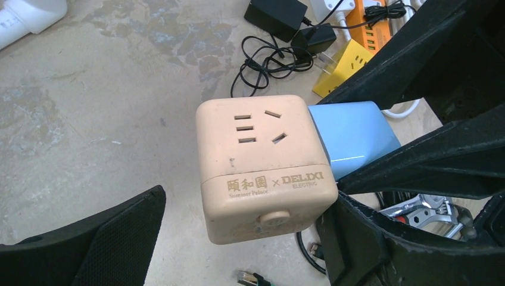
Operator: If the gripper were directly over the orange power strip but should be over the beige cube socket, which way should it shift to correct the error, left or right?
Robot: left
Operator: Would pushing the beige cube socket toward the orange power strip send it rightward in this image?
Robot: yes
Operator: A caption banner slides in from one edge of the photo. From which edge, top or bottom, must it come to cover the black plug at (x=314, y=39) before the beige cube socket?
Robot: top
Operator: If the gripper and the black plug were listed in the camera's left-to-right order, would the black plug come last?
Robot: yes
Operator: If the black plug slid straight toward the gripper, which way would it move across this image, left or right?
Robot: left
